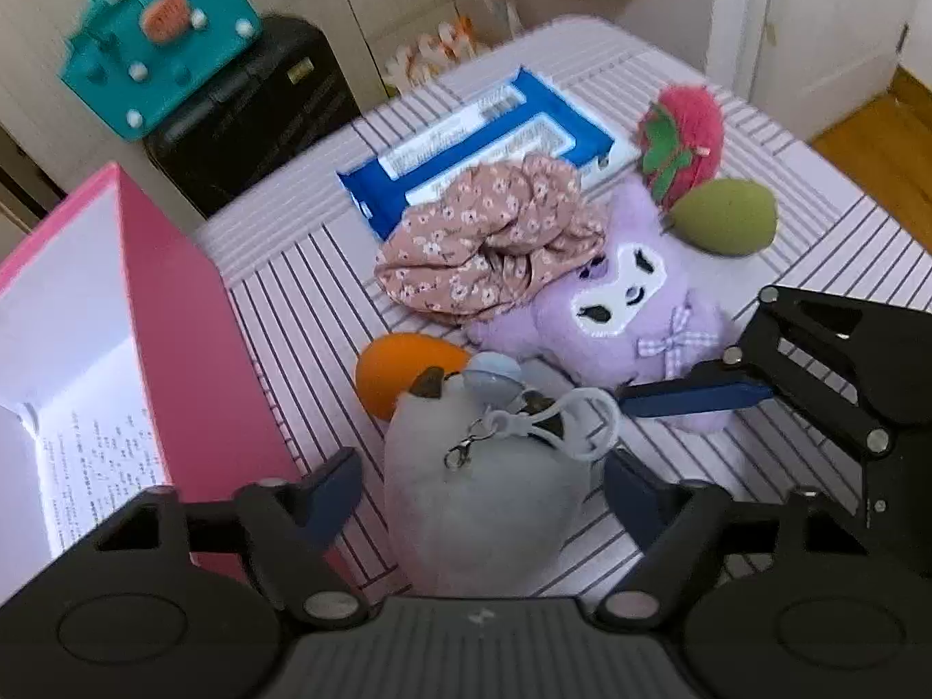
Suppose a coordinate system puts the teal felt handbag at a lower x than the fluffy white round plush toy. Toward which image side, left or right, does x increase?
right
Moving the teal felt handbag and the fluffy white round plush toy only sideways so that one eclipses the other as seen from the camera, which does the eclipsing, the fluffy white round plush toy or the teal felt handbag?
the fluffy white round plush toy
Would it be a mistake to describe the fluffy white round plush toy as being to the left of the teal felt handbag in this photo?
yes
